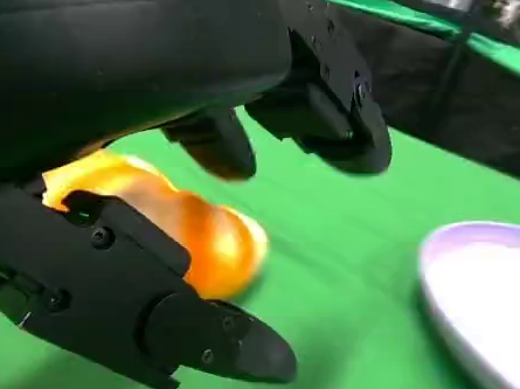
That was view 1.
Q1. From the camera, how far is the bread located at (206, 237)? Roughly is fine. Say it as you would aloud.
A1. Eighteen centimetres.

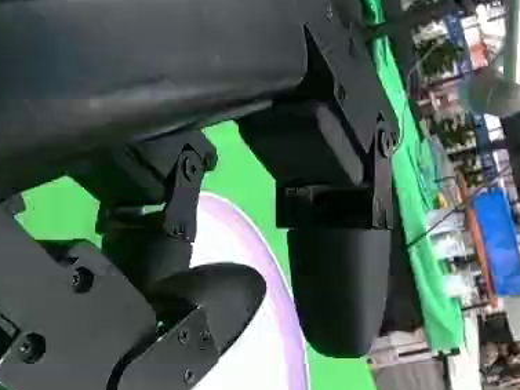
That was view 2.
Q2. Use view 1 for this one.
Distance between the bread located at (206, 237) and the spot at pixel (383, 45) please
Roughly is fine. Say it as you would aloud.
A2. Eighty-four centimetres.

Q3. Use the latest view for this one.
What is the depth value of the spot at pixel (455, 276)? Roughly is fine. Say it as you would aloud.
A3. One hundred seventeen centimetres.

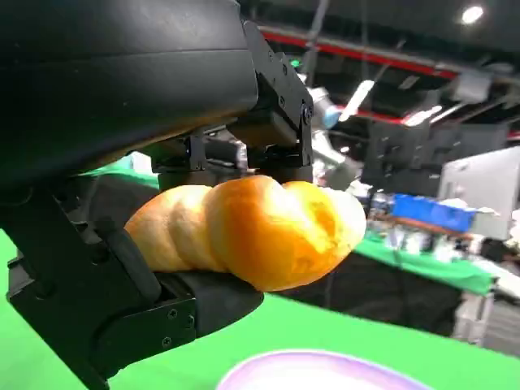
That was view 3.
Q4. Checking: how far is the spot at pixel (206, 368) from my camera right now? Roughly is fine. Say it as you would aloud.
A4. Twenty-four centimetres.

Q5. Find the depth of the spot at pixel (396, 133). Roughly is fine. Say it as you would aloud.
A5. Two hundred fifty-four centimetres.

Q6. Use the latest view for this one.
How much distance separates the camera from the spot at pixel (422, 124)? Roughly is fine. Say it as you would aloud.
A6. Two hundred forty-two centimetres.

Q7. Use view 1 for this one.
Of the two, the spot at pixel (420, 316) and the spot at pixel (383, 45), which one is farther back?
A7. The spot at pixel (383, 45).

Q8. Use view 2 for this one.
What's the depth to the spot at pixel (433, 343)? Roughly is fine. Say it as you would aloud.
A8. One hundred sixteen centimetres.

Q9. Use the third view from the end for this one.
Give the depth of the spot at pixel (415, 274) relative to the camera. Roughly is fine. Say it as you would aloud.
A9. Twenty-six centimetres.

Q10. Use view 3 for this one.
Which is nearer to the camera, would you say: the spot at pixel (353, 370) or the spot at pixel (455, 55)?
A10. The spot at pixel (353, 370).

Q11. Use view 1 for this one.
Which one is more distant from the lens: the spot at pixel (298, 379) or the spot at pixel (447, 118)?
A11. The spot at pixel (447, 118).

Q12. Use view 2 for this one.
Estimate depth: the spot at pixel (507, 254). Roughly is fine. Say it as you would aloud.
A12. One hundred fourteen centimetres.

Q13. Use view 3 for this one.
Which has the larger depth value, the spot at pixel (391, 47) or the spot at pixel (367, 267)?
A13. The spot at pixel (391, 47).

